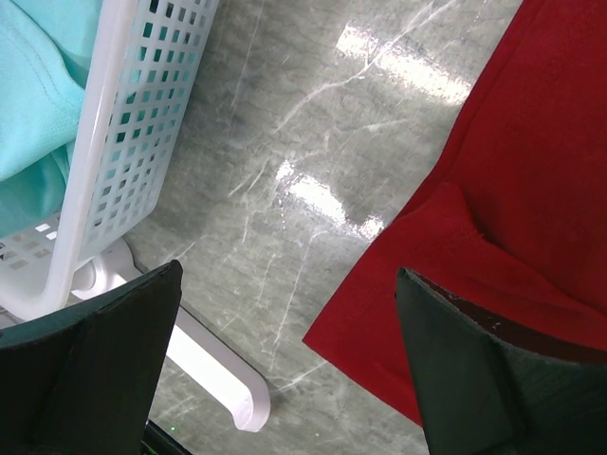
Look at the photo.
[request] Which of pixel 236,161 and pixel 105,338 is at the front, depth-wise? Tell me briefly.
[reply] Pixel 105,338.
[request] For my depth test, please say which of pixel 566,91 and pixel 101,341 is the farther object. Tell me briefly.
[reply] Farther: pixel 566,91
[request] does pixel 525,80 sit further than 30cm away from the lens
Yes or no?
[reply] No
[request] Find the depth of pixel 187,317. [centimetres] Answer in a sentence.
[reply] I'd estimate 29.5cm.
[request] Check: pixel 119,325 nearer than 20cm to camera? Yes or no?
[reply] Yes
[request] How far is pixel 187,317 located from pixel 119,325 (centimetres)? Tell me briefly.
[reply] approx 20.5cm
[request] Distance of pixel 566,91 relative to pixel 101,341 (centimetres)? Tell me briefly.
[reply] 21.2cm or so.
